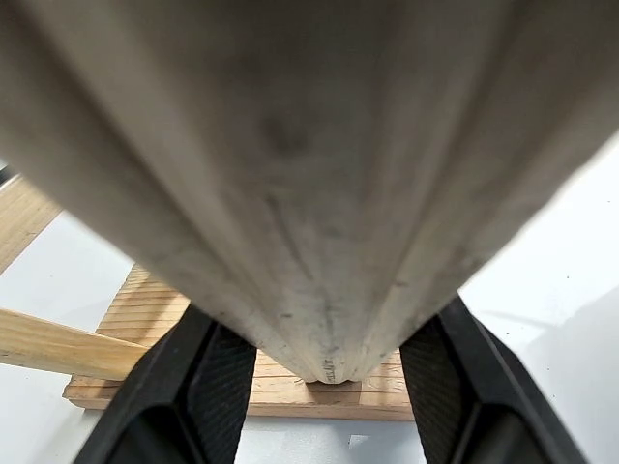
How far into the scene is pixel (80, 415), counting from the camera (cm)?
Approximately 20.0 centimeters
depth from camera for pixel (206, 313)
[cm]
Approximately 6.4 centimeters
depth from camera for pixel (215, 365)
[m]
Approximately 0.062 meters
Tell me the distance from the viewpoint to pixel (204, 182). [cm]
Approximately 3.8 centimeters
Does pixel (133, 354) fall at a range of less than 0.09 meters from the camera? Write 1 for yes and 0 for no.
0
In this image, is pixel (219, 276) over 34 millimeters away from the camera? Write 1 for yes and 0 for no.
1
